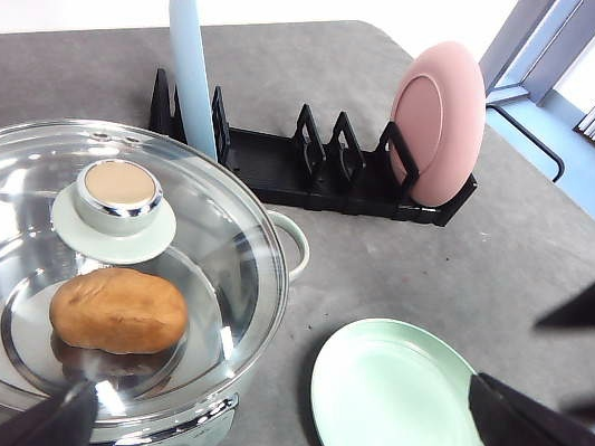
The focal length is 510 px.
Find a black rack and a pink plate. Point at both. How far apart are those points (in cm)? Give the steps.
Black rack: pixel (310, 168), depth ≈ 64.6 cm
Pink plate: pixel (439, 123), depth ≈ 58.9 cm
Offset in the image plane ≈ 15.2 cm
Depth offset = 64.6 − 58.9 = 5.7 cm
Total distance = √(offset in the image plane² + depth offset²) = √(15.2² + 5.7²) = 16.2 cm
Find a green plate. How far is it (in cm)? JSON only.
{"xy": [400, 419], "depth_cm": 48.9}
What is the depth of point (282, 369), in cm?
48.4
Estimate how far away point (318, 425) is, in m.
0.441
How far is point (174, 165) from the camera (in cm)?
41.2
